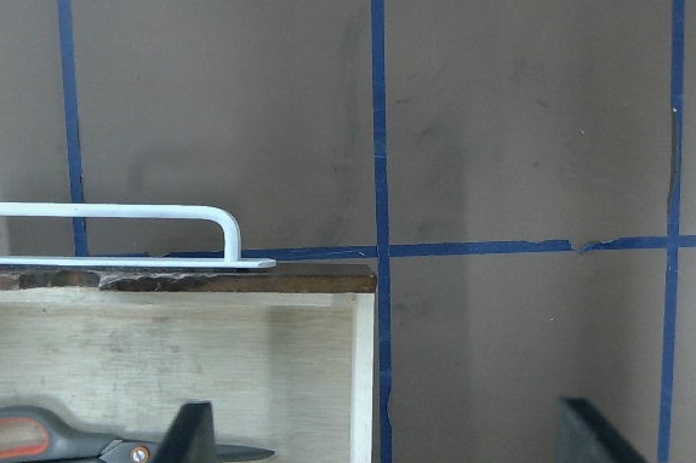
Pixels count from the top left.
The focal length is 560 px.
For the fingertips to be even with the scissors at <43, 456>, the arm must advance 7 in.
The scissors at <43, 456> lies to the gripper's left.
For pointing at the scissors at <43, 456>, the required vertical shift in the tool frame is down.
